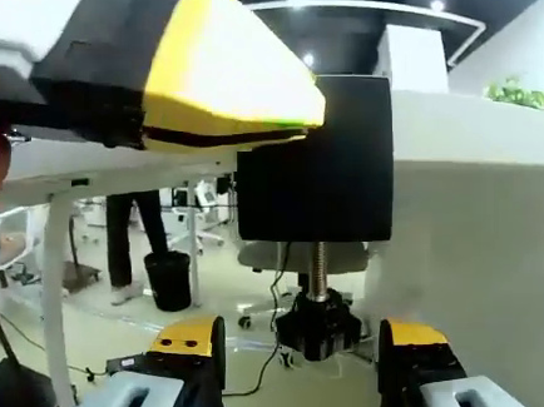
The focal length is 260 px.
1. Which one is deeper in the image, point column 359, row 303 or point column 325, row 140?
point column 359, row 303
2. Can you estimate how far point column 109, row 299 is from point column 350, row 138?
176.7 centimetres
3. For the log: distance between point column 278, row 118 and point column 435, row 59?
402.8 centimetres
